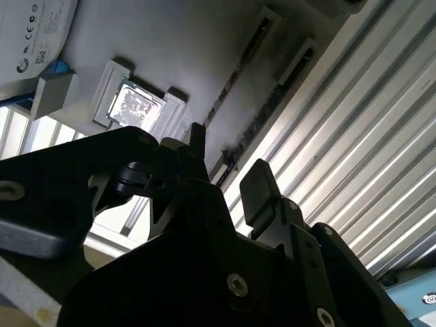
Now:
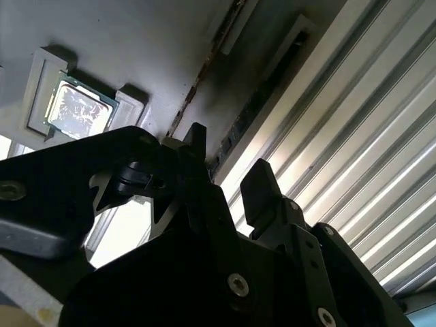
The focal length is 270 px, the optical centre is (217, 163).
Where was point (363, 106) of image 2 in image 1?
[358, 105]
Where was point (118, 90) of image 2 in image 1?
[166, 91]
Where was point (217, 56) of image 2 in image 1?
[244, 66]
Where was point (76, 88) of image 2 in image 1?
[134, 90]
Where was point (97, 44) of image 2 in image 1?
[151, 56]
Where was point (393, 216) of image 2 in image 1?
[385, 198]
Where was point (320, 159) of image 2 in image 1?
[324, 149]
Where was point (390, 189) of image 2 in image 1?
[382, 175]
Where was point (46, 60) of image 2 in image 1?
[114, 68]
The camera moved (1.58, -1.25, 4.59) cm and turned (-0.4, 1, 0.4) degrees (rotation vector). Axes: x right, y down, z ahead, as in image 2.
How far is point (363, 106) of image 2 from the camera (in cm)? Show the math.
Match in image 1: (358, 105)
Lens distortion: small
With the camera's turn undone = (358, 105) rotated by (0.4, -1, -0.4) degrees = (352, 103)
Shift in x = 352 - 363 = -11 px
Pixels from centre = 352 - 217 = 135 px
Depth = (focal length * move right - pixels from centre * move ahead) / shift = (270 * 1.58 - 135 * 4.59) / (-11) = (426.6 - 619.65) / (-11) = -193.05 / (-11) = 17.6 cm
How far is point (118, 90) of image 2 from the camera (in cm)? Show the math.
Match in image 1: (166, 91)
Lens distortion: small
With the camera's turn undone = (166, 91) rotated by (0.4, -1, -0.4) degrees = (160, 89)
Shift in x = 160 - 118 = 42 px
Pixels from centre = 160 - 217 = -57 px
Depth = (focal length * move right - pixels from centre * move ahead) / shift = (270 * 1.58 - (-57) * 4.59) / 42 = (426.6 - (-261.63)) / 42 = 688.23 / 42 = 16.4 cm
